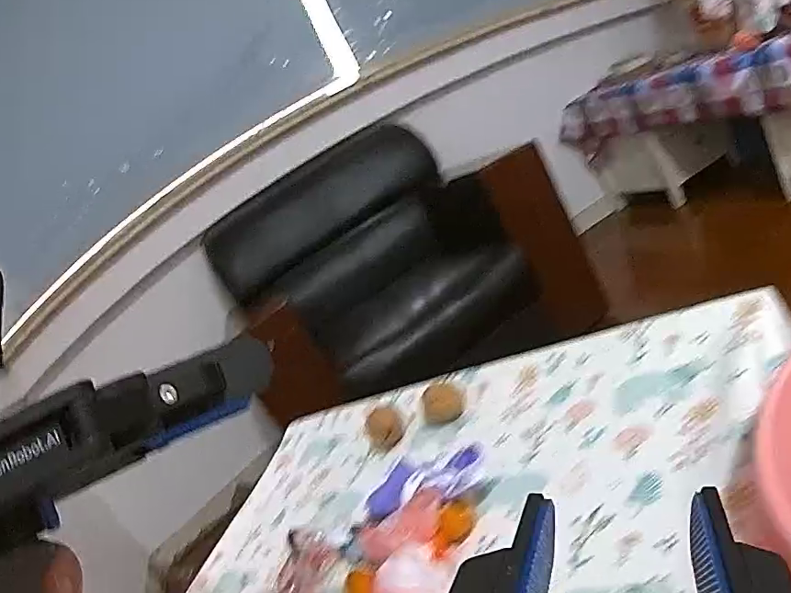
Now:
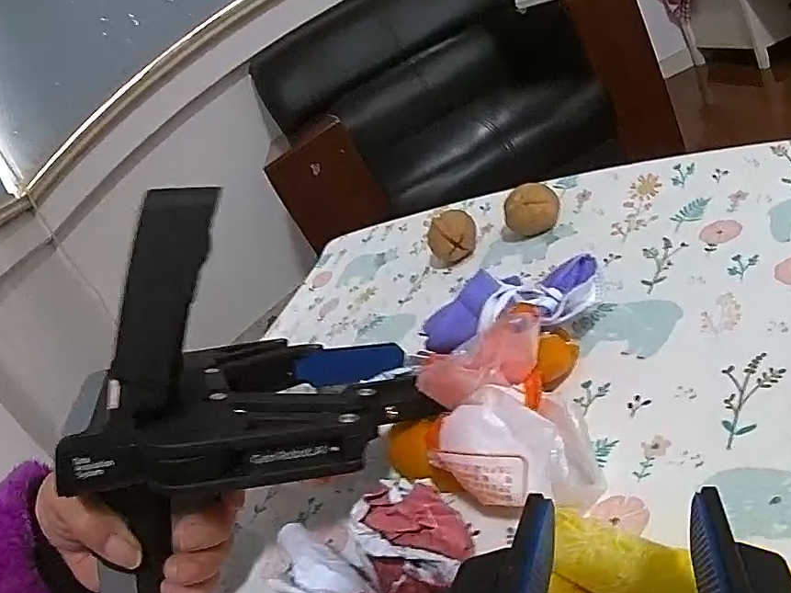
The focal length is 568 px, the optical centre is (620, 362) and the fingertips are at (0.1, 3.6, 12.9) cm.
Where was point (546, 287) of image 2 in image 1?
[444, 471]
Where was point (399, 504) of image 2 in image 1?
out of view
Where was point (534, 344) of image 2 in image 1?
[435, 515]
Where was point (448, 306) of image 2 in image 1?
[383, 485]
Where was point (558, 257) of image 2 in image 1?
[460, 443]
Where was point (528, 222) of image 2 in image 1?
[441, 412]
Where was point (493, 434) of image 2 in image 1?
[409, 578]
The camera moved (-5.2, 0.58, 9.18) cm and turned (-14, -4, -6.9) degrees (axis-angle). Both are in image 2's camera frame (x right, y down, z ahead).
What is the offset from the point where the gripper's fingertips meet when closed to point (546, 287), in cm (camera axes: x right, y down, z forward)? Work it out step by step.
Match in image 1: (444, 471)
Lens distortion: too large to triangulate
Depth ~ 24.4 cm
Right of the camera = (x - centre x) * depth / focal length = (546 - 620) * 24.4 / 568 = -3.2 cm
Down from the camera = (y - centre y) * depth / focal length = (287 - 362) * 24.4 / 568 = -3.2 cm
Offset = (right, down, depth) - fingertips = (-3.2, -3.2, 24.4) - (0.1, 3.6, 12.9) = (-3.3, -6.8, 11.5) cm
Between the fingers? no
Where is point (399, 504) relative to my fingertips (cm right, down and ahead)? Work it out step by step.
Match in image 1: out of view, so can't triangulate
Depth ~ 18.2 cm
Right of the camera ~ -7.7 cm
Down from the camera ~ 4.9 cm
Offset = (right, down, depth) - fingertips = (-7.7, 4.9, 18.2) - (0.1, 3.6, 12.9) = (-7.8, 1.3, 5.3) cm
Between the fingers? no
